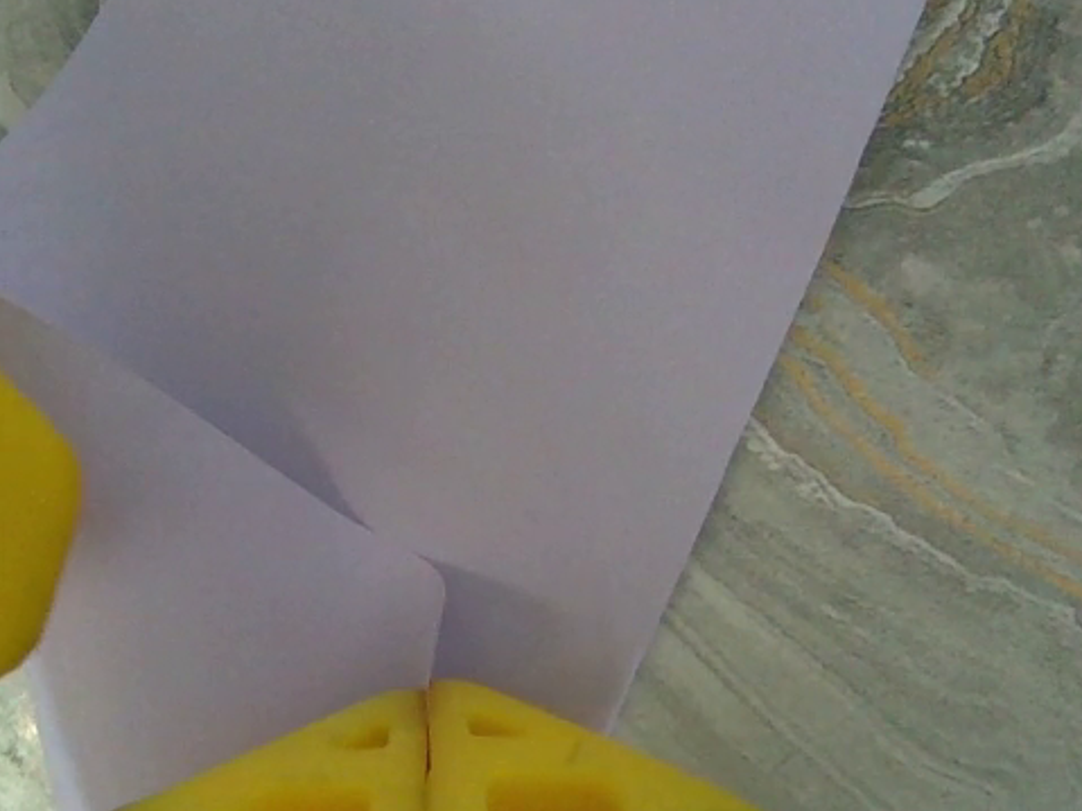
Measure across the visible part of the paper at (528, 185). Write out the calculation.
Actual size ~ 9.7 cm
Opposite edges: (110, 2), (797, 303)
Size in the image = sqrt((797 - 110)**2 + (303 - 2)**2) = 750 px
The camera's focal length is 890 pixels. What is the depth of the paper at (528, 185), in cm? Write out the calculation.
Distance from the camera = focal length * actual size / size in the image = 890 * 9.7 / 750 = 11.5 cm
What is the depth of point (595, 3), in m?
0.107
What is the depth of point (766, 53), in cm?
10.2
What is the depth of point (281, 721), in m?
0.099
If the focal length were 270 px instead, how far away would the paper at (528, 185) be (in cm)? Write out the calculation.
Distance from the camera = focal length * actual size / size in the image = 270 * 9.7 / 750 = 3.5 cm
